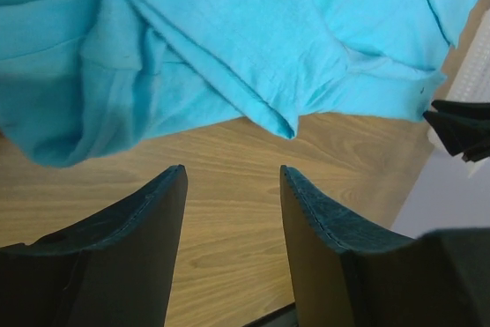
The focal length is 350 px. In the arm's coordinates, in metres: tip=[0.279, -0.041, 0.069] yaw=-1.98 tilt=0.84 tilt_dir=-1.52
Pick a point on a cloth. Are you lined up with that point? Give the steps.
Cloth: at (123, 32)
Spot straight below the gripper: (161, 126)
Offset right in the picture ≈ -0.015 m
Offset up in the picture ≈ 0.055 m
Picture right, in the arm's axes = (cos(yaw), sin(yaw)) = (cos(-1.98), sin(-1.98)) = (-0.398, -0.917)
Picture up, in the arm's axes = (-sin(yaw), cos(yaw)) = (0.917, -0.398)
Move = offset right × picture right + offset up × picture up = -0.015 × (-0.398, -0.917) + 0.055 × (0.917, -0.398) = (0.056, -0.008) m
New position = tip + move = (0.279, -0.041) + (0.056, -0.008) = (0.335, -0.049) m
Distance to move = √(0.056² + (-0.008)²) = 0.057 m
Lined up (within 0.02 m)? 0.057 ≥ 0.02, so no
